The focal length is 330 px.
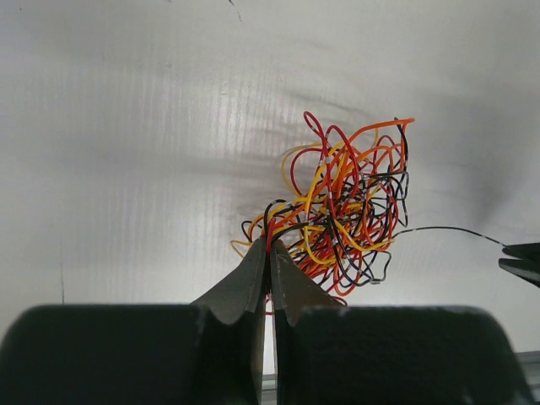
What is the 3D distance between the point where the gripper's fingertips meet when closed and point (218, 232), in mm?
86

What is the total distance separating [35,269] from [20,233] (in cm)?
2.5

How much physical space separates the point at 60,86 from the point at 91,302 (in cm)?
13.9

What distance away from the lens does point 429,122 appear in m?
0.242

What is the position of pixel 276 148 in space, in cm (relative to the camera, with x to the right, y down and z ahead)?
(1.0, -4.1, 22.1)

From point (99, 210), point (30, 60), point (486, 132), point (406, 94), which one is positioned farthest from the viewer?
point (486, 132)

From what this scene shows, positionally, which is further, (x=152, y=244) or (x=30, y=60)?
(x=152, y=244)

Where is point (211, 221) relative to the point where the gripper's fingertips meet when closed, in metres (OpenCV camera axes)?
(-0.033, -0.010, 0.077)

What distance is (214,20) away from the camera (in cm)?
18.9

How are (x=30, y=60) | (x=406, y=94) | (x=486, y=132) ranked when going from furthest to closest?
(x=486, y=132), (x=406, y=94), (x=30, y=60)

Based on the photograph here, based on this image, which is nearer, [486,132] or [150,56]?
[150,56]

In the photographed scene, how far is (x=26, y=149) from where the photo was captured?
0.187 meters

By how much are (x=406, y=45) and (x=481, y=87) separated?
75 millimetres

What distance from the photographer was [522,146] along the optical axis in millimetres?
270

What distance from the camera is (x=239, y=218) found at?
231 mm

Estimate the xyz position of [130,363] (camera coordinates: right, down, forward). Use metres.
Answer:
(-0.012, 0.014, 0.030)

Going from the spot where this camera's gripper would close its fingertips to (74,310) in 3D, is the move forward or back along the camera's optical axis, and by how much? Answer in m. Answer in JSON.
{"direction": "back", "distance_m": 0.116}

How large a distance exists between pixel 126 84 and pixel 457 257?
298 millimetres

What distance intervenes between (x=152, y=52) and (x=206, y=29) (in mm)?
34

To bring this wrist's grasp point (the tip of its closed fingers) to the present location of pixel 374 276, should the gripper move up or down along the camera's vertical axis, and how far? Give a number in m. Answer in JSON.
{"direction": "down", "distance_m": 0.039}

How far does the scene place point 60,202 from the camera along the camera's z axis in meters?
0.200

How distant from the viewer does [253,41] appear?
0.647 feet

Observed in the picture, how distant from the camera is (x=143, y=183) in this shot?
20.8 centimetres

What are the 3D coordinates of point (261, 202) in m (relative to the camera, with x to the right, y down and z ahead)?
(0.000, -0.005, 0.231)

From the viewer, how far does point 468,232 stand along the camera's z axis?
285mm

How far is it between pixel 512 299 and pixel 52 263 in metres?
0.413

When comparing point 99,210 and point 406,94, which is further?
point 406,94
